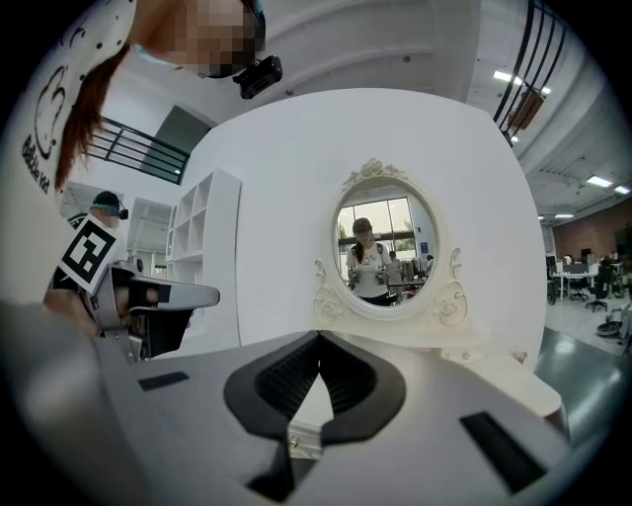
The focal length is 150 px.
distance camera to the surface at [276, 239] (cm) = 87
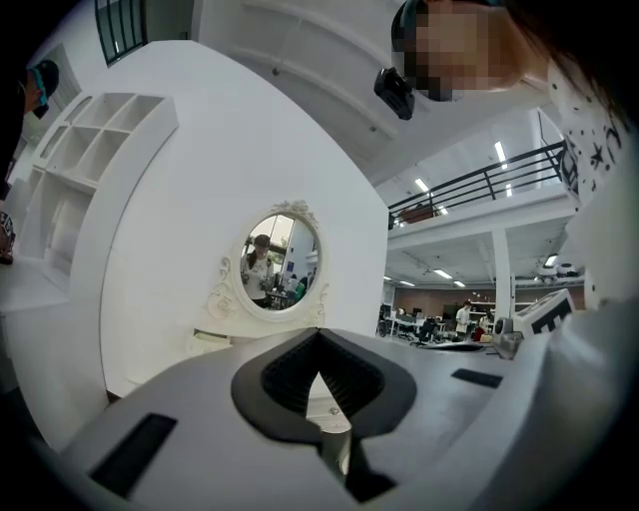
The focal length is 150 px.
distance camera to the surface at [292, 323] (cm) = 80
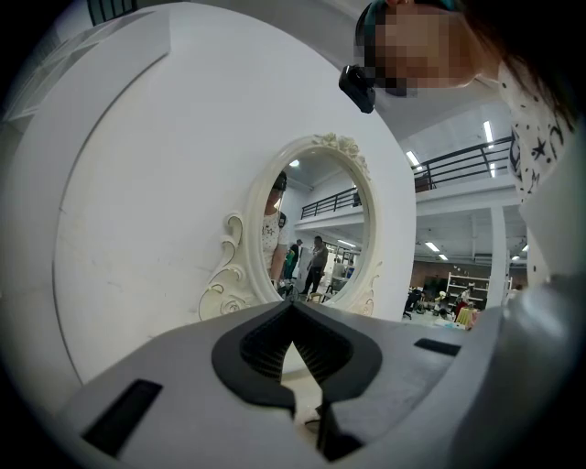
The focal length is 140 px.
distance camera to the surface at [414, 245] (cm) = 85
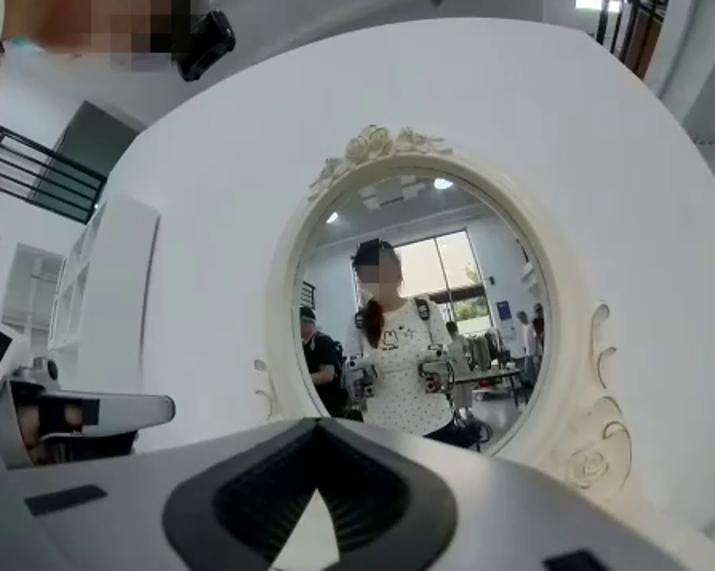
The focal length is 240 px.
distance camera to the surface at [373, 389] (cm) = 41
